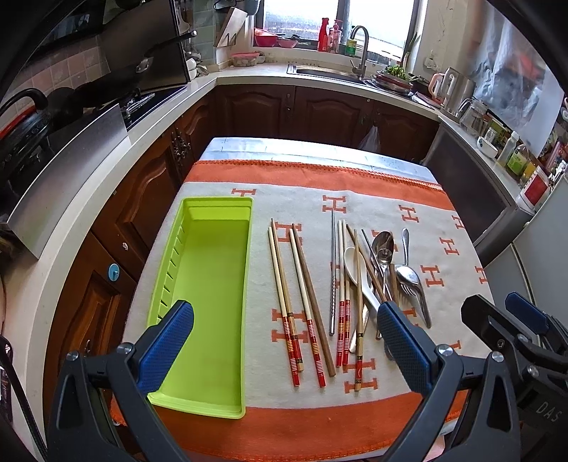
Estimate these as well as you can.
pixel [413, 326] or pixel [237, 342] nearer camera	pixel [413, 326]
measured depth of pixel [134, 327]	9.2 inches
range to pixel [112, 211]	13.2 inches
camera range gap pixel [302, 128] over pixel [356, 251]	23.5 inches
pixel [101, 283] observed depth	12.2 inches
pixel [302, 128] / pixel [356, 251] distance	31.7 inches
